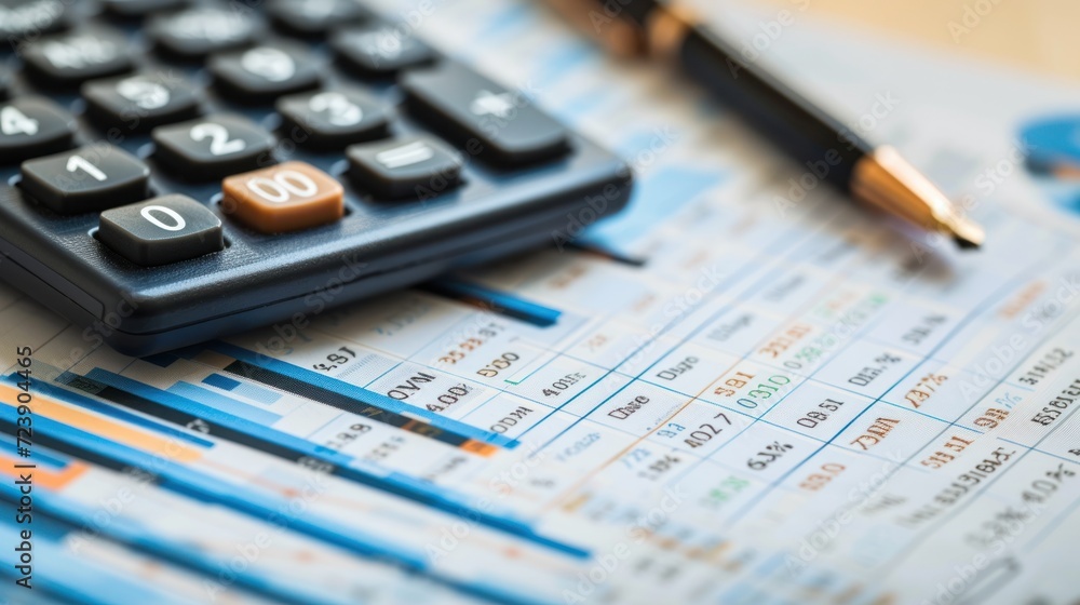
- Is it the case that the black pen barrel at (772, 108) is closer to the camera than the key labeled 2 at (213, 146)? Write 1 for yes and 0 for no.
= 0
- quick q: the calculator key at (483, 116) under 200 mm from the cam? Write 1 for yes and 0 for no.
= 0
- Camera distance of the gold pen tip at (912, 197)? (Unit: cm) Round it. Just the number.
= 25
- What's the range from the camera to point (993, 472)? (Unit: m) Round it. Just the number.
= 0.21
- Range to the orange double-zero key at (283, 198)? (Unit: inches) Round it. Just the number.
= 9
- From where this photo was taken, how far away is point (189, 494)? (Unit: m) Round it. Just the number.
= 0.20
